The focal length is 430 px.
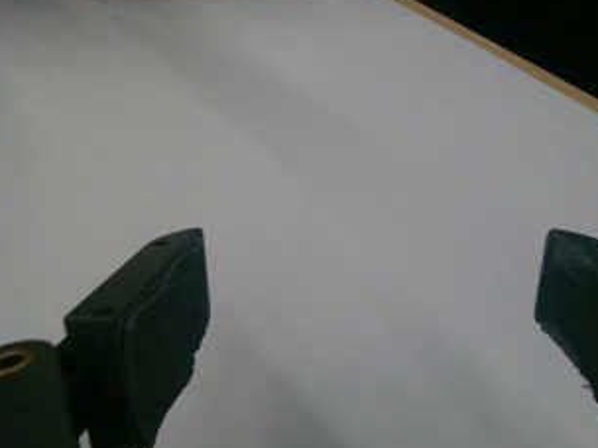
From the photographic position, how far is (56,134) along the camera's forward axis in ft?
0.699

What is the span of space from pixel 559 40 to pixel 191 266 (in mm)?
1729

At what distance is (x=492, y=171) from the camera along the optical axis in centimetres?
25.3

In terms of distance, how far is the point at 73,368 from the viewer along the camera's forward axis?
0.067 metres

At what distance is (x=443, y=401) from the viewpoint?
0.145 meters

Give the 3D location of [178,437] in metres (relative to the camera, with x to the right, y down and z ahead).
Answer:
(-0.035, 0.062, 0.127)

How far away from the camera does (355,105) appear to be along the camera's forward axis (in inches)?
11.10

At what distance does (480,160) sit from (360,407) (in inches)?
7.22

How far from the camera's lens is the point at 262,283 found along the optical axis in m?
0.169

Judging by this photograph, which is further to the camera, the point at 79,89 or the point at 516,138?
the point at 516,138

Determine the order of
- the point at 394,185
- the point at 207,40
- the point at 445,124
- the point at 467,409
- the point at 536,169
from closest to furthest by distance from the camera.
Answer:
the point at 467,409, the point at 394,185, the point at 536,169, the point at 445,124, the point at 207,40

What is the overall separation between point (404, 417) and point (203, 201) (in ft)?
0.399

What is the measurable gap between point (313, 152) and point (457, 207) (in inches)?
3.29

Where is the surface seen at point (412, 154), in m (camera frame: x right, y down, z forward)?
(0.068, -0.042, 0.252)

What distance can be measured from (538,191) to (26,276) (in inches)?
10.17

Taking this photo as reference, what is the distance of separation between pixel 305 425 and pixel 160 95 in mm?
198

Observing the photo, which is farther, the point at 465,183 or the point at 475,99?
the point at 475,99

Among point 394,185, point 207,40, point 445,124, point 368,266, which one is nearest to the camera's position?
point 368,266

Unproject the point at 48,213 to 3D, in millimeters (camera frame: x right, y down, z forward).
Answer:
(-99, -4, 178)

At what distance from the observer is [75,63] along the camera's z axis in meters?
0.260

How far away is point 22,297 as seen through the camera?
0.151 metres

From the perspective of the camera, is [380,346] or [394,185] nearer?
[380,346]

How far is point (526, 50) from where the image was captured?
145.3 cm
